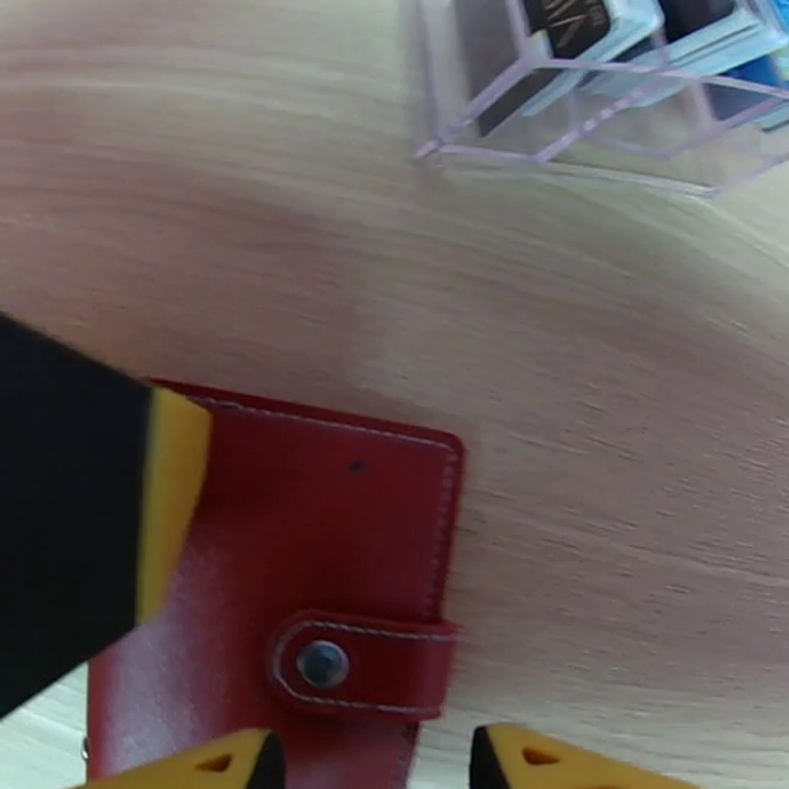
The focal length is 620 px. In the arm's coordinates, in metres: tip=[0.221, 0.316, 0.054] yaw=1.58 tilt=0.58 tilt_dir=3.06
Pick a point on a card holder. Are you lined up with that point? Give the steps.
Card holder: at (335, 545)
Where the gripper would land: (370, 698)
Offset right in the image ≈ -0.008 m
Offset up in the image ≈ 0.033 m
Image right, in the arm's axes = (cos(yaw), sin(yaw)) = (cos(1.58), sin(1.58)) = (-0.009, 1.000)
Image up, in the arm's axes = (-sin(yaw), cos(yaw)) = (-1.000, -0.009)
Move = offset right × image right + offset up × image up = -0.008 × (-0.009, 1.000) + 0.033 × (-1.000, -0.009) = (-0.033, -0.008) m
Goal = tip + move = (0.221, 0.316) + (-0.033, -0.008) = (0.188, 0.308) m
Length of the move = √((-0.033)² + (-0.008)²) = 0.034 m
Lined up (within 0.02 m)? 0.034 ≥ 0.02, so no
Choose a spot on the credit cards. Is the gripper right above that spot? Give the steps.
Credit cards: at (671, 27)
Where the gripper would land: (370, 698)
Offset right in the image ≈ 0.067 m
Offset up in the image ≈ 0.147 m
Image right, in the arm's axes = (cos(yaw), sin(yaw)) = (cos(1.58), sin(1.58)) = (-0.009, 1.000)
Image up, in the arm's axes = (-sin(yaw), cos(yaw)) = (-1.000, -0.009)
Move = offset right × image right + offset up × image up = 0.067 × (-0.009, 1.000) + 0.147 × (-1.000, -0.009) = (-0.148, 0.066) m
Goal = tip + move = (0.221, 0.316) + (-0.148, 0.066) = (0.073, 0.382) m
Length of the move = √((-0.148)² + 0.066²) = 0.162 m
Lined up (within 0.02 m)? 0.162 ≥ 0.02, so no
